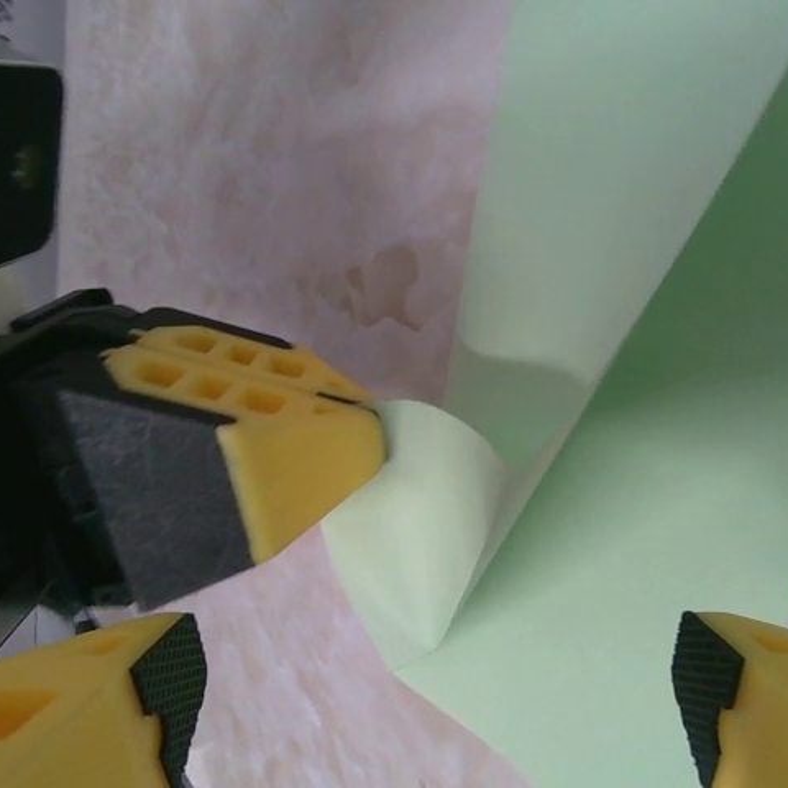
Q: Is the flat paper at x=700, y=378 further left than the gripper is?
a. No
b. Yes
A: a
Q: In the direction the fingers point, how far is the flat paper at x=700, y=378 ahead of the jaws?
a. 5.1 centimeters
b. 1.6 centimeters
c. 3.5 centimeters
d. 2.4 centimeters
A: a
